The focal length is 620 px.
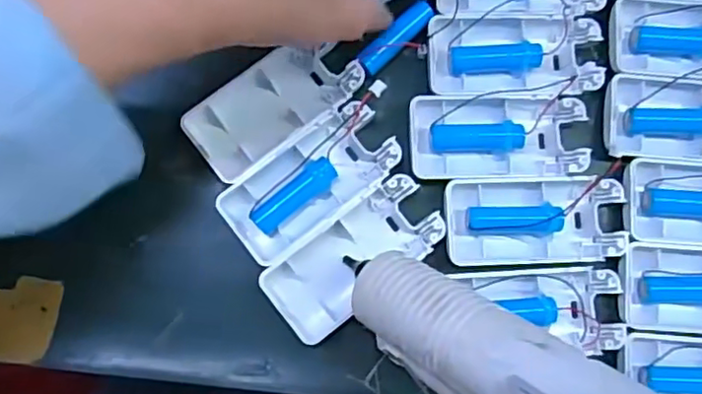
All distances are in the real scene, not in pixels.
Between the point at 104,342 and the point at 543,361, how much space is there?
218 millimetres

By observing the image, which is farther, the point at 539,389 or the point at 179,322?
the point at 179,322

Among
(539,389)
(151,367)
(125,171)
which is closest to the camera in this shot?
(539,389)

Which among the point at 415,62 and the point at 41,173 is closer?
the point at 41,173

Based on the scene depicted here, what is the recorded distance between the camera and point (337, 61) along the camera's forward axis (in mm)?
337

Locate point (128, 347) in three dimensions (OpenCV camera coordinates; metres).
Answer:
(-0.114, 0.077, 0.319)

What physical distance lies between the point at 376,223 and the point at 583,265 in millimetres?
108

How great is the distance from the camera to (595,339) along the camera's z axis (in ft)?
1.041

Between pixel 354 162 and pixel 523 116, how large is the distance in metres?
0.093

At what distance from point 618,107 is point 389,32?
0.129 metres

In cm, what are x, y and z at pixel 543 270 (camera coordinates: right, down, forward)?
(9.9, 3.8, 32.0)

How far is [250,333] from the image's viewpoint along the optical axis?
0.319 meters

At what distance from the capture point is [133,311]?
321 mm

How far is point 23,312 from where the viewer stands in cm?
31.5

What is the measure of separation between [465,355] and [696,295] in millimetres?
156

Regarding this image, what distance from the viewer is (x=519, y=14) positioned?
33.6 centimetres

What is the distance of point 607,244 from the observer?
1.063ft

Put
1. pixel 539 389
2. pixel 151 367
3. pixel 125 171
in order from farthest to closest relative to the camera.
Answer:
pixel 151 367 → pixel 125 171 → pixel 539 389

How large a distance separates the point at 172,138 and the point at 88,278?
0.084m

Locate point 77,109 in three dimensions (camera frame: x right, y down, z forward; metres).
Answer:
(-0.097, -0.031, 0.221)

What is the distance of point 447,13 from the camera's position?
13.17 inches

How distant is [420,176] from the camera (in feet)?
1.061

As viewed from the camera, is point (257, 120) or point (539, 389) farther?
point (257, 120)
